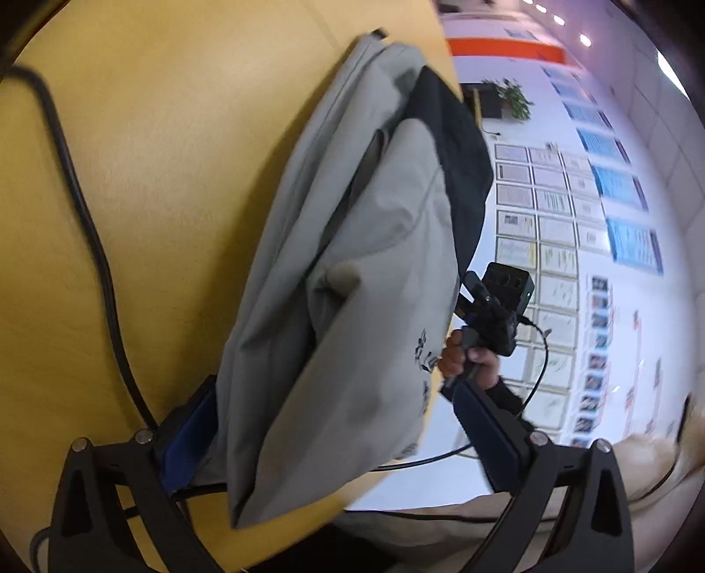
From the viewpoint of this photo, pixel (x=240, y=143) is 0.099 metres away.
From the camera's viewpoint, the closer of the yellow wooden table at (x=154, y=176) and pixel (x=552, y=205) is the yellow wooden table at (x=154, y=176).
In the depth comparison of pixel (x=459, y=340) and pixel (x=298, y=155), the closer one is pixel (x=298, y=155).
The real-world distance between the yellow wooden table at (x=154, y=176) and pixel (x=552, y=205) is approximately 2.114 metres.
